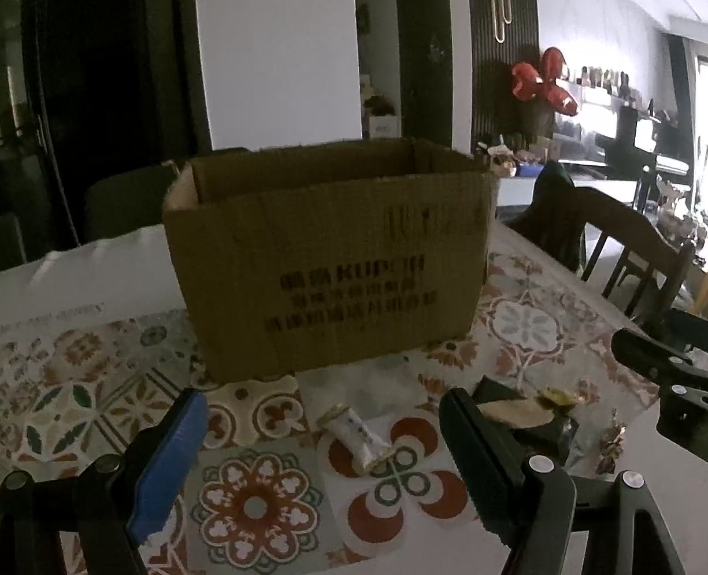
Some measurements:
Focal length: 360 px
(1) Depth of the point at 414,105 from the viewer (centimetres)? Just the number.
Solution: 295.9
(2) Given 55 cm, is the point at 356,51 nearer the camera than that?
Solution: No
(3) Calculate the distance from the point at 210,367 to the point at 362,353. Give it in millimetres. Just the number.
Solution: 121
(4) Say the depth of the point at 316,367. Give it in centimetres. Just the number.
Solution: 28.2
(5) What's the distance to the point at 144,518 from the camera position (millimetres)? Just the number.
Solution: 55
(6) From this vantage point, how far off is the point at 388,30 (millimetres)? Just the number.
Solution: 2931
